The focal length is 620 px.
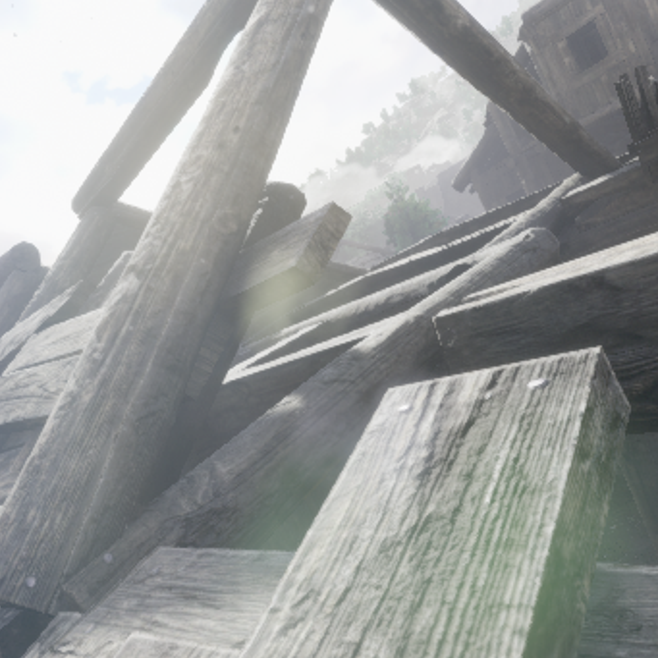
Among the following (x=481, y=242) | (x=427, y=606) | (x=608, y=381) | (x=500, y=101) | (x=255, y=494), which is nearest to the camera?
(x=427, y=606)

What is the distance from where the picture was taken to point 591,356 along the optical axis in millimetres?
1056

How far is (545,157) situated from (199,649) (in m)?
22.3

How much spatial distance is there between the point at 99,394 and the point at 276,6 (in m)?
2.70

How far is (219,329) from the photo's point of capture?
9.06 feet

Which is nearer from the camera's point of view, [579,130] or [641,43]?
[579,130]

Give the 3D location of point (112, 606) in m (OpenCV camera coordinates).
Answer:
(-0.57, 0.74, 1.60)

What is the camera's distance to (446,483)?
3.26 feet

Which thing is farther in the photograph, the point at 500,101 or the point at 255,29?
the point at 500,101

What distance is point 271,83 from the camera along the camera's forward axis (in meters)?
3.36

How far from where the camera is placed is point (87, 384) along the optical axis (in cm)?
224

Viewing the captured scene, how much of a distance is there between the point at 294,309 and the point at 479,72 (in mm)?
4798

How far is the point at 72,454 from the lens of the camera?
2.07 metres

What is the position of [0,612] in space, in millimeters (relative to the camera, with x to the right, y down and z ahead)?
(-1083, 938, 1985)

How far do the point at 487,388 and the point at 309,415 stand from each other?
1.69 m

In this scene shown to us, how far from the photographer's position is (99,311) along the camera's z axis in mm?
3928

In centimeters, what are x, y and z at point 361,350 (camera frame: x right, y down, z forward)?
(17, 12, 332)

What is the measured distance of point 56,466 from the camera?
205 centimetres

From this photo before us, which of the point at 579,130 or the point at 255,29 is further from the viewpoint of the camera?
the point at 579,130

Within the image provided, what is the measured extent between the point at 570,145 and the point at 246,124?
5.67m

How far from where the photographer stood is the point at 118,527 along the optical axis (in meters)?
2.05

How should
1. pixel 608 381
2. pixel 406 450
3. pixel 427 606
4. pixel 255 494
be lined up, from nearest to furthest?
pixel 427 606, pixel 608 381, pixel 406 450, pixel 255 494

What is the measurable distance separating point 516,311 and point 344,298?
574 centimetres
